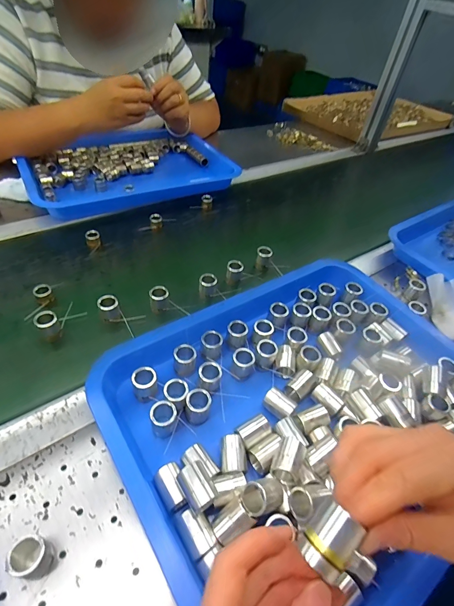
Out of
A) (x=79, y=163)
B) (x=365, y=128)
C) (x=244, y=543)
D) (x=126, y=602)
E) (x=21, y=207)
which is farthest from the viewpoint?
(x=365, y=128)

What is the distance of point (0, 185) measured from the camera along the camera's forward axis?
579 mm

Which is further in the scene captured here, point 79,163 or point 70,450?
point 79,163

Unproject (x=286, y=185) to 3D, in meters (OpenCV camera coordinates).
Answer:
(0.128, -0.252, 0.709)

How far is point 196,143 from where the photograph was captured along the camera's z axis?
75.1 cm

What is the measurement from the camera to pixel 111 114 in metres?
0.585

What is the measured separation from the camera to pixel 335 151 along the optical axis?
88.5 cm

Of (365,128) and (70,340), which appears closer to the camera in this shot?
(70,340)

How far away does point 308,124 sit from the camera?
107.5 centimetres

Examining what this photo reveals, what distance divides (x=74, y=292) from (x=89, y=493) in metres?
0.248

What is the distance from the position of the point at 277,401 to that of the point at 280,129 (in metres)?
0.876

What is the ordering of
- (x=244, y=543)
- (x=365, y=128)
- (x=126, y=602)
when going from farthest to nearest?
(x=365, y=128)
(x=126, y=602)
(x=244, y=543)

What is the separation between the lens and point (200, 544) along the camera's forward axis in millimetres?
244

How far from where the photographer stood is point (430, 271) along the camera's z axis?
0.507 meters

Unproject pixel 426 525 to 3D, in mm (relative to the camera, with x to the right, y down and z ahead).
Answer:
(102, 114, 170)

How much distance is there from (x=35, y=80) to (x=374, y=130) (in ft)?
2.609

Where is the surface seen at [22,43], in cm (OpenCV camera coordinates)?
(-36.9, -46.8, 59.8)

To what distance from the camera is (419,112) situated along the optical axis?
1.197 metres

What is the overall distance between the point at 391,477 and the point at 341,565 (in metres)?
0.049

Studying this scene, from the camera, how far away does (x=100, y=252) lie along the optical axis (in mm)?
499

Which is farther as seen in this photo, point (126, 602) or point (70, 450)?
point (70, 450)

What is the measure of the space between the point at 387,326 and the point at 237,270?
0.208 m

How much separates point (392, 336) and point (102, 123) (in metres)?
0.591
